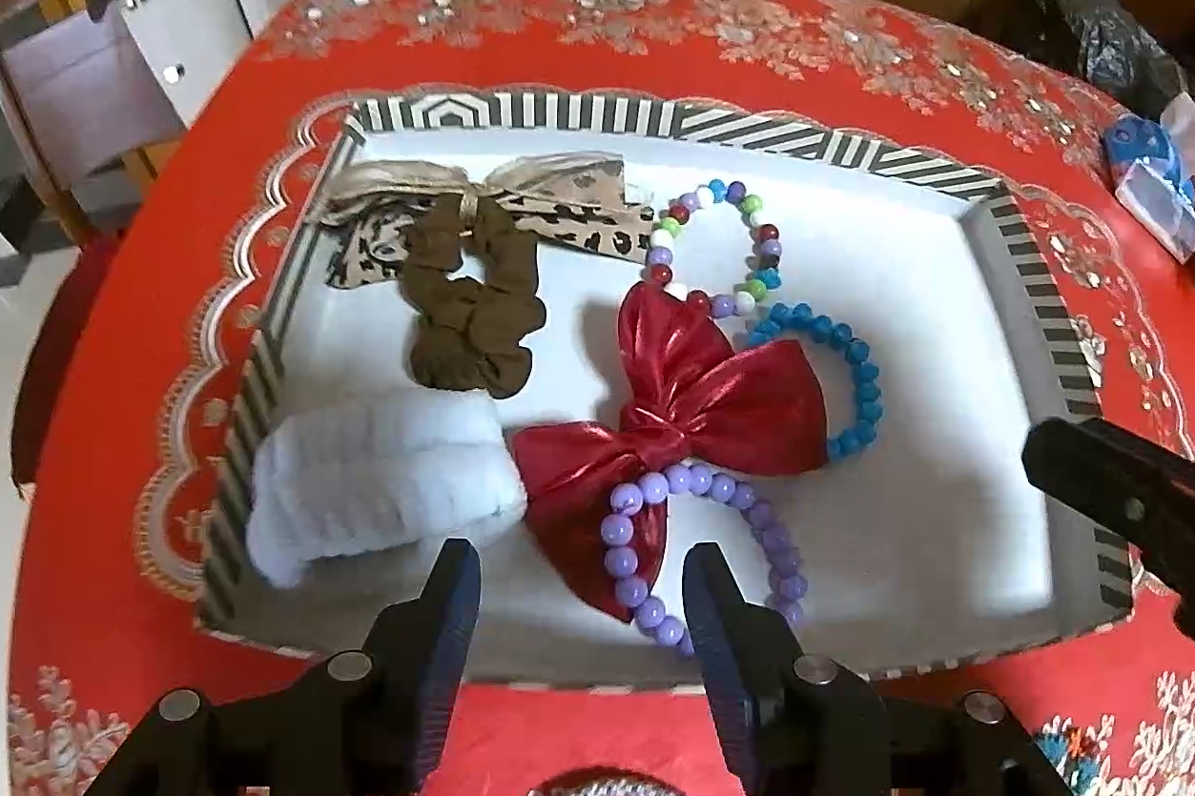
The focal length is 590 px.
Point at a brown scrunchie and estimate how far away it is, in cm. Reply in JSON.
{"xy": [472, 312], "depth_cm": 19.4}
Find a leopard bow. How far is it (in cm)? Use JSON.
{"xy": [577, 207], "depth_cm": 21.1}
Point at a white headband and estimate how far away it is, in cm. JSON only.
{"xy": [377, 483], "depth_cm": 15.5}
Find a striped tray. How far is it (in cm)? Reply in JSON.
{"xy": [1035, 274], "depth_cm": 21.5}
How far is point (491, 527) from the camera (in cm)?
17.1
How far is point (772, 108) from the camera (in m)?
0.293
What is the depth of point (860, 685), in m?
0.072
